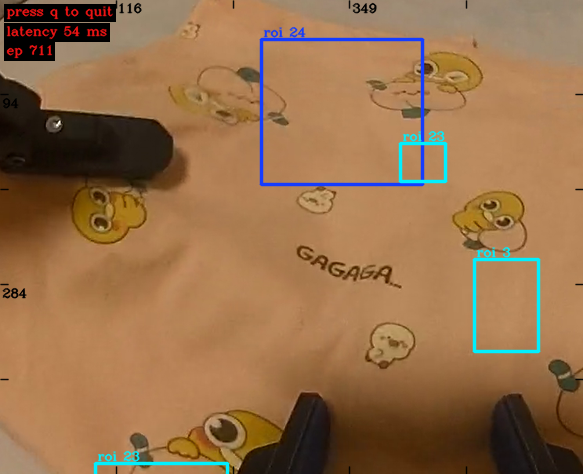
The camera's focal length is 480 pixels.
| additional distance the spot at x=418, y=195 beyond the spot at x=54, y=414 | 2.4 cm |
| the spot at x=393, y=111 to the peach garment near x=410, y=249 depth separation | 3.6 cm |
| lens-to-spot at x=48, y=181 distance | 15.1 cm |
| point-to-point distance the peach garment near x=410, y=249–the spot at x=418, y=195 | 2.1 cm |
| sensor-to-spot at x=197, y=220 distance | 15.0 cm |
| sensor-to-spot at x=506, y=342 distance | 10.5 cm |
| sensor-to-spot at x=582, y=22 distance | 17.4 cm |
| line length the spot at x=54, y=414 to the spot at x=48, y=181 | 7.7 cm |
